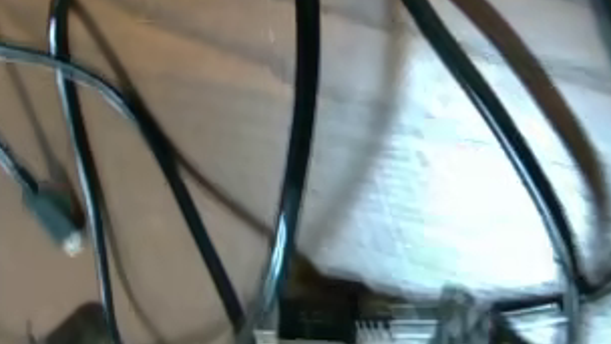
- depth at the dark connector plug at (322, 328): 17.5 centimeters.
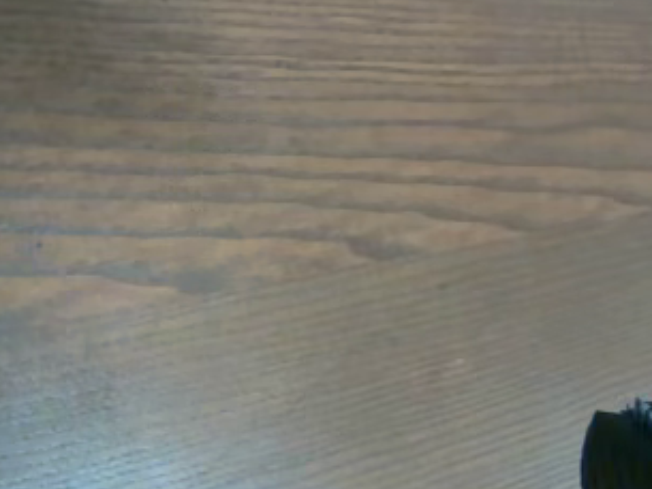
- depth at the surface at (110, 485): 25.1 centimeters.
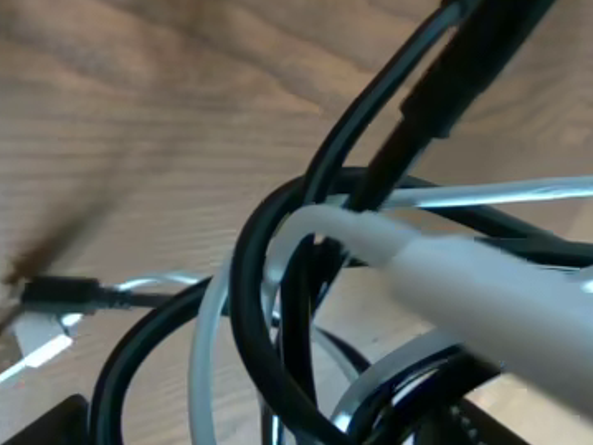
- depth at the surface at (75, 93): 14.4 centimeters.
